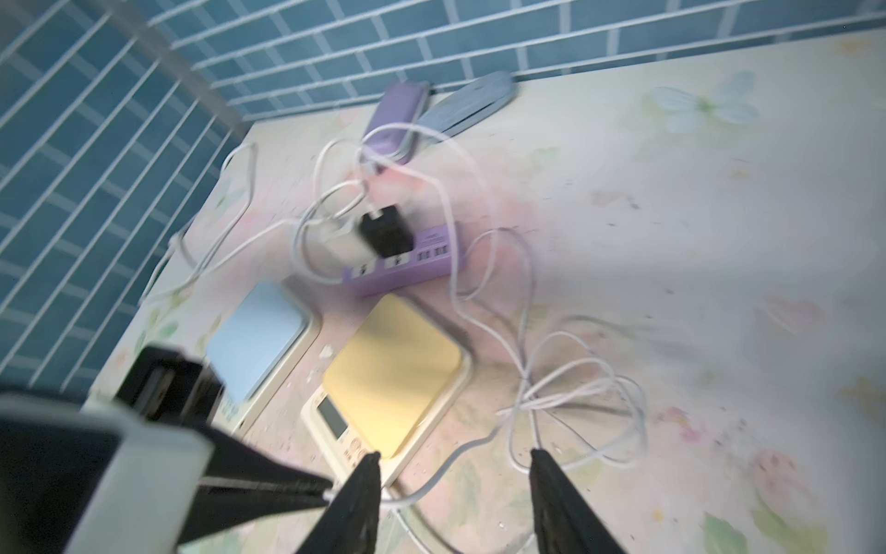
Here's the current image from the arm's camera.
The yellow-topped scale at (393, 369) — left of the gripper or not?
Yes.

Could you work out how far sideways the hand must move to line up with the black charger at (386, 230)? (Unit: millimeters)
75 millimeters left.

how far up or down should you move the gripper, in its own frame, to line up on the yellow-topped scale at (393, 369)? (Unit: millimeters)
134 millimeters down.

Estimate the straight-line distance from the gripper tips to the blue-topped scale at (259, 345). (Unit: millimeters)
Approximately 406 millimeters.

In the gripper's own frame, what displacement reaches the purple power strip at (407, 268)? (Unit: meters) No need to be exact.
0.05 meters left, then 0.07 meters down, then 0.30 meters forward.

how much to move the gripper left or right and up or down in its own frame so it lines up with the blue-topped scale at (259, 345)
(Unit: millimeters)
253 millimeters left, then 161 millimeters down.

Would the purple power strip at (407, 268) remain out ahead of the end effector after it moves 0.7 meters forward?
No.

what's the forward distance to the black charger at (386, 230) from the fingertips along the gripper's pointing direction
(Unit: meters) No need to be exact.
Approximately 0.30 meters.

